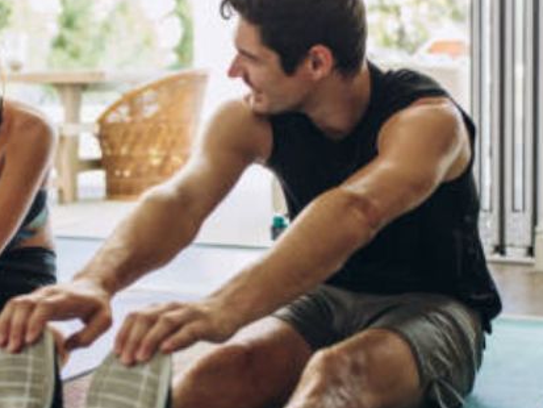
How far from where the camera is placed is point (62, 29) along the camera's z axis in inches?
310

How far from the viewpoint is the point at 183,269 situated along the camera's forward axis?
373 centimetres

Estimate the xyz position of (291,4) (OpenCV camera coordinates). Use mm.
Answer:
(28, -286, 1637)

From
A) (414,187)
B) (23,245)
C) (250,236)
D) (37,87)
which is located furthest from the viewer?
(37,87)

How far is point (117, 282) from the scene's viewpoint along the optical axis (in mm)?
1472

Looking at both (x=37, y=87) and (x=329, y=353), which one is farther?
(x=37, y=87)

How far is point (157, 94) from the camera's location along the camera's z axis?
5.85m

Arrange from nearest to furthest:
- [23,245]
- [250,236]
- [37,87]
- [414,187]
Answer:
1. [414,187]
2. [23,245]
3. [250,236]
4. [37,87]

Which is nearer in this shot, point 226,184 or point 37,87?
point 226,184

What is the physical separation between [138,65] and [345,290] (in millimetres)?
6145

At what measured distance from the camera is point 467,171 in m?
1.84

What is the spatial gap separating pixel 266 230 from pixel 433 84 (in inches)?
117

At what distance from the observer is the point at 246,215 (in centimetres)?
544

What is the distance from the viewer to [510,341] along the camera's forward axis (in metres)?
2.51

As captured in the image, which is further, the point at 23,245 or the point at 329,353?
the point at 23,245

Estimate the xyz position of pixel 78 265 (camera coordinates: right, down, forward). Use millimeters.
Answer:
(-634, 200, 3723)

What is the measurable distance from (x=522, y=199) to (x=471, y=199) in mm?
1942

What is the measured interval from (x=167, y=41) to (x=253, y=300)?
656 cm

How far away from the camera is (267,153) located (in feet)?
6.08

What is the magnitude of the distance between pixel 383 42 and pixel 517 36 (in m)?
2.45

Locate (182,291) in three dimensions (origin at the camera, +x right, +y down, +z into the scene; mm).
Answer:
(-258, 252, 3278)

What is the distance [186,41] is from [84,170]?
1.81m

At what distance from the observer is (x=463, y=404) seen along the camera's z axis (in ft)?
6.40
